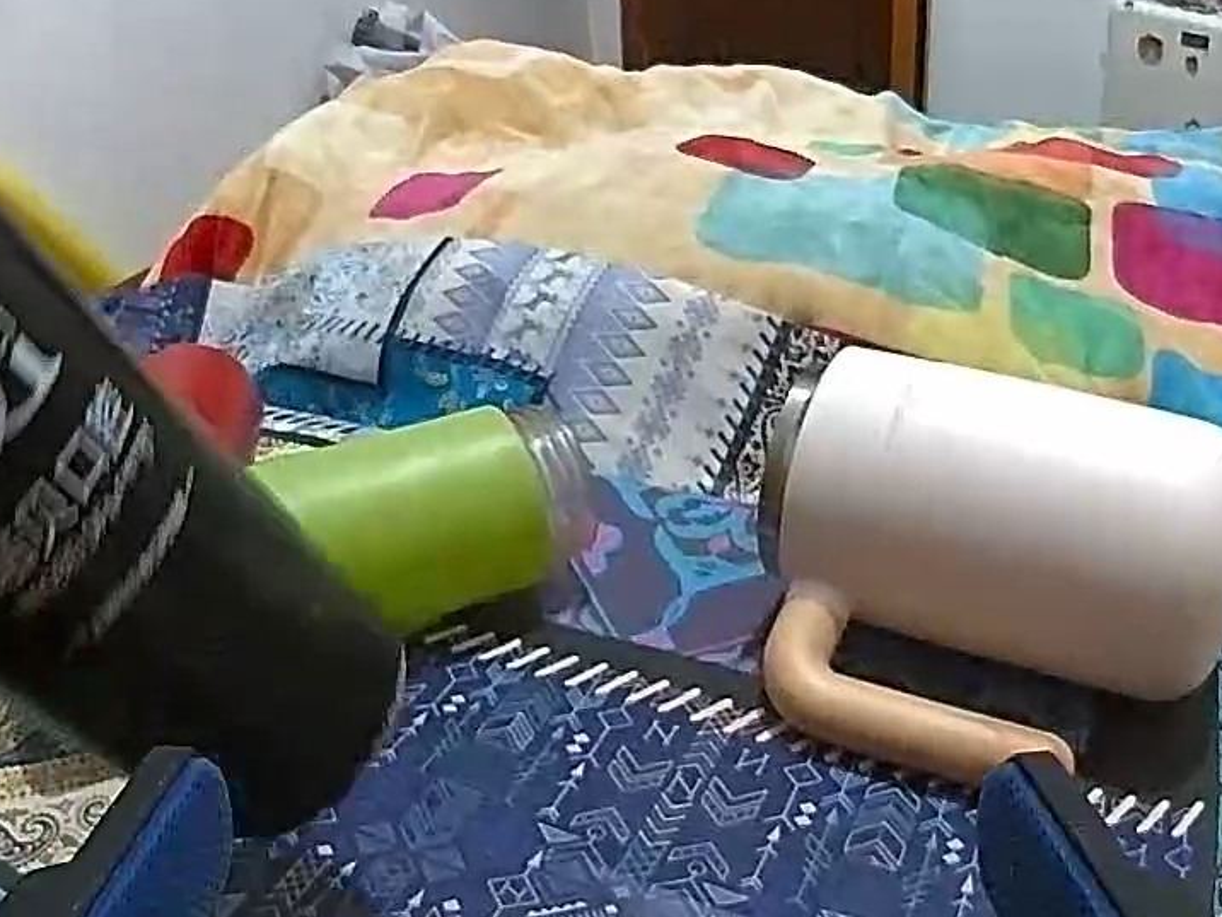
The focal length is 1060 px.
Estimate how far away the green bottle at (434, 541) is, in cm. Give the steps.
True size ~ 6.0 cm
Edge pixels: (409, 427), (451, 616)
Apparent size = sqrt((451 - 409)**2 + (616 - 427)**2) = 194 px
Depth = focal length * true size / apparent size = 1060 * 6.0 / 194 = 32.8 cm
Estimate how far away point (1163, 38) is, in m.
1.425
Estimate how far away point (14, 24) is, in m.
1.256
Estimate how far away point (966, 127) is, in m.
1.090
